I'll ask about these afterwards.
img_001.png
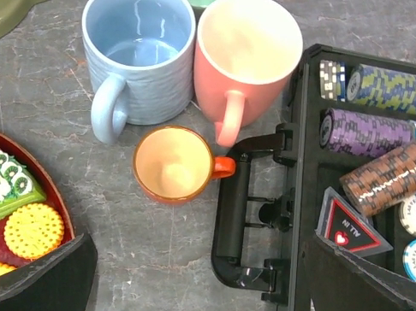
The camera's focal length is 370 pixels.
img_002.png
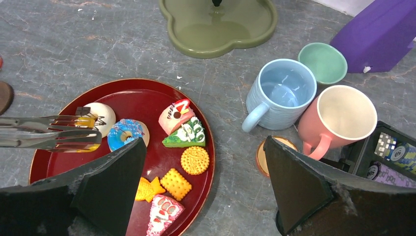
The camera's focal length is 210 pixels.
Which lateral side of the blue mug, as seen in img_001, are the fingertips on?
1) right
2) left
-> 1
